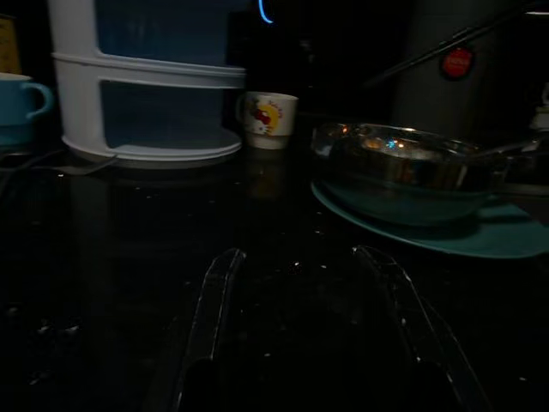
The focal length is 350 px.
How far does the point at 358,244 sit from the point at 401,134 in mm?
170

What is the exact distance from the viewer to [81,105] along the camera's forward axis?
388mm

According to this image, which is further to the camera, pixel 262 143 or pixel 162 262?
pixel 262 143

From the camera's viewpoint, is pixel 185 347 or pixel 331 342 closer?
pixel 185 347

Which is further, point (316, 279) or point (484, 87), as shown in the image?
point (484, 87)

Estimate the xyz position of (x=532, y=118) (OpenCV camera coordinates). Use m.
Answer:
(0.470, -0.157, 0.650)

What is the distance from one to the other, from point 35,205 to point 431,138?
1.273ft

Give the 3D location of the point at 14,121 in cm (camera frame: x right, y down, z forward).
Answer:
(-32.1, -9.9, 42.4)

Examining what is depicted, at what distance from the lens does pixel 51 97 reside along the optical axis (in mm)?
434

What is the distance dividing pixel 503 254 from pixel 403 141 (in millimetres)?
166

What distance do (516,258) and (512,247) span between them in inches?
1.12

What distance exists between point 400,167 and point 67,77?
0.364 m

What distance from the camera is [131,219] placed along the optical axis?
0.951 ft

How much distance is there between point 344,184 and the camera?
0.304m

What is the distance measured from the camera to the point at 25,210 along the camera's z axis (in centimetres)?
28.0

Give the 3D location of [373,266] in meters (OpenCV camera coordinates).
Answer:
(0.025, 0.017, 0.092)

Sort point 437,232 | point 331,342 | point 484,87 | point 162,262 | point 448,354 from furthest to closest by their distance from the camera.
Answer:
point 484,87 → point 437,232 → point 162,262 → point 331,342 → point 448,354

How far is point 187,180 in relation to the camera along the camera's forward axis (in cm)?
39.0

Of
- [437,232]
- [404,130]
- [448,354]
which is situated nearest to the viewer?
[448,354]

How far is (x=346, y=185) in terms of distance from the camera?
303 mm

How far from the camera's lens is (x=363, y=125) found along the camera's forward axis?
0.386m

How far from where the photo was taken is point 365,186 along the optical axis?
28.8 cm
